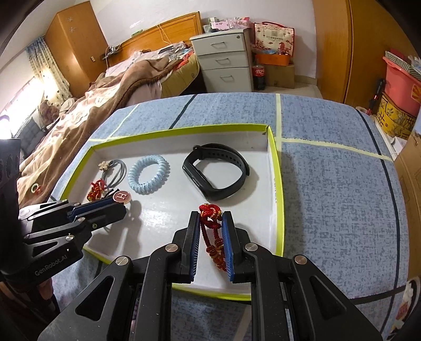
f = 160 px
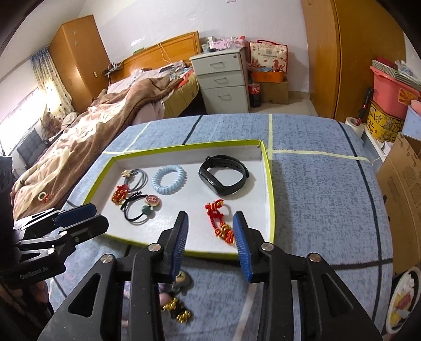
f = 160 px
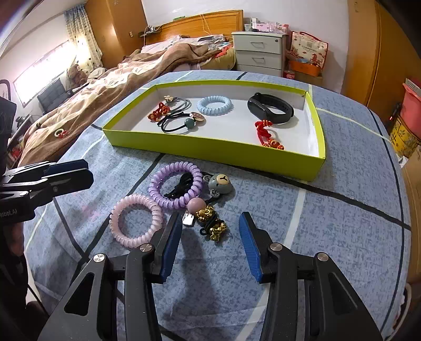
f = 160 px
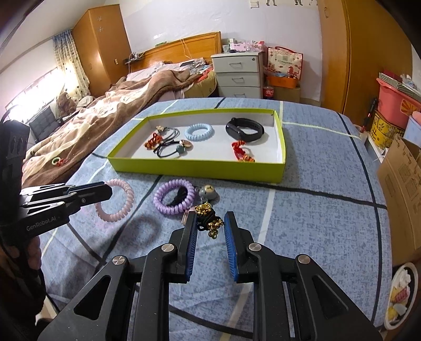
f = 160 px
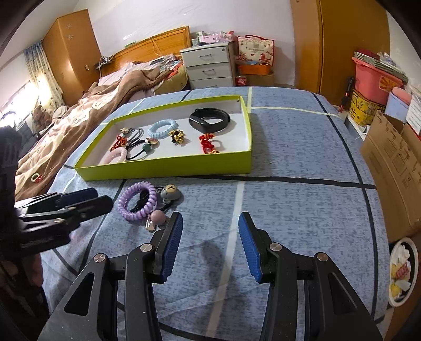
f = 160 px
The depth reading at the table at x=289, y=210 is 139 millimetres.
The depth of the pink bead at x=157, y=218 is 148 millimetres.
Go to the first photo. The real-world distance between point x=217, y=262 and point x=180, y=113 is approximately 234 millimetres.
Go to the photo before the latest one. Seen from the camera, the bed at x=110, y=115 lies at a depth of 740 millimetres.
